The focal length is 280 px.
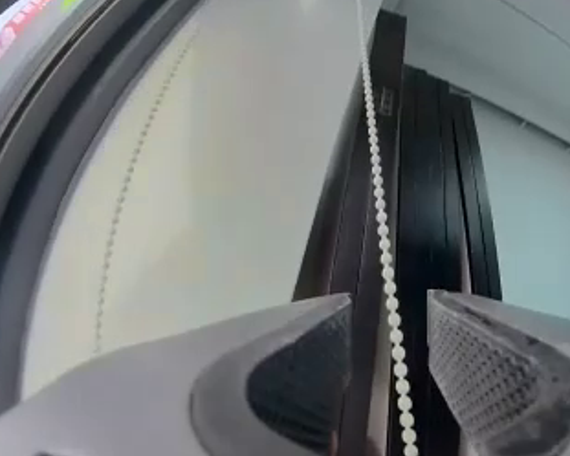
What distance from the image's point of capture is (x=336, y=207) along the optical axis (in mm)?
339

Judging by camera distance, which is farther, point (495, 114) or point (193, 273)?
point (495, 114)

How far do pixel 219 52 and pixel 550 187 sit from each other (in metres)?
2.310

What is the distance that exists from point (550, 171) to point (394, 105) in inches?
83.85

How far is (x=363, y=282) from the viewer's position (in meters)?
0.322

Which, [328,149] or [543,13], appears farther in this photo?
[543,13]

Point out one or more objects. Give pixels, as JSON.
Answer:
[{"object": "bead chain", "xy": [393, 304]}]

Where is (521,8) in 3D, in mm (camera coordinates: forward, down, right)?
(829, -1219, 1239)

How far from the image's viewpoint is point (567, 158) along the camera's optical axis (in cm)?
145.3

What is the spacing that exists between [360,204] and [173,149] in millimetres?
221

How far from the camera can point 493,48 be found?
1154 mm

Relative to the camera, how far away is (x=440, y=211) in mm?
447

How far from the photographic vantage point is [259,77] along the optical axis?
0.987ft

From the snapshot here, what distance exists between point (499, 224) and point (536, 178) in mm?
588

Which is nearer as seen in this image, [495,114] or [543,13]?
[543,13]

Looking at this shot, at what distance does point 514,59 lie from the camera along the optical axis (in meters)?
1.141

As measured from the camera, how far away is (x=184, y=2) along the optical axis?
0.298m

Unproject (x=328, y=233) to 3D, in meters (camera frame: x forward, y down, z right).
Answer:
(0.334, 0.007, 0.051)
